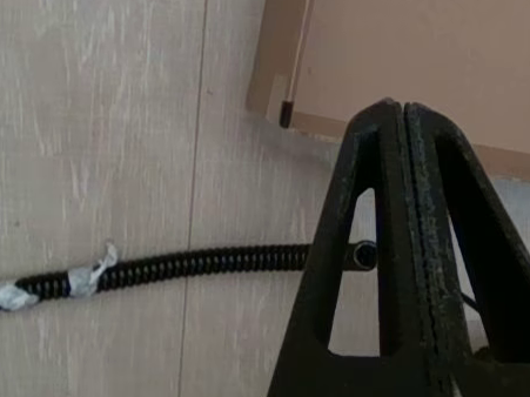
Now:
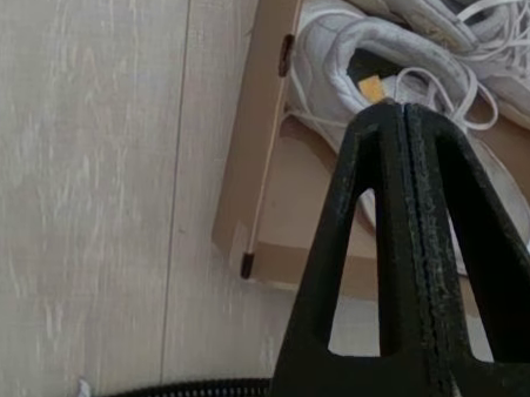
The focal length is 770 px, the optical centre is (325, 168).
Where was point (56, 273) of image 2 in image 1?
[82, 131]
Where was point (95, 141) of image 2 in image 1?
out of view
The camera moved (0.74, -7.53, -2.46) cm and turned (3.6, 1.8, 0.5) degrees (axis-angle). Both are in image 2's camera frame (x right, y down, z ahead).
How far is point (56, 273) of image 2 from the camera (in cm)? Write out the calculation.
Match in image 1: (82, 131)
Lens distortion: small
With the camera's turn undone = (82, 131) rotated by (-3.6, -1.8, -0.5) degrees = (55, 182)
Disparity in y = 182 − 273 = -91 px
Pixels from centre = 182 − 168 = 14 px
Depth = (focal length × move down − pixels from centre × move ahead) ÷ disparity = (770 × (-7.53) − 14 × (-2.46)) ÷ (-91) = (-5798.1 − (-34.44)) ÷ (-91) = -5763.66 ÷ (-91) = 63.3 cm
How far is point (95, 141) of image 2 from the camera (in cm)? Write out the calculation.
Match in image 1: out of view, so can't triangulate
Depth by eye ≈ 62.6 cm
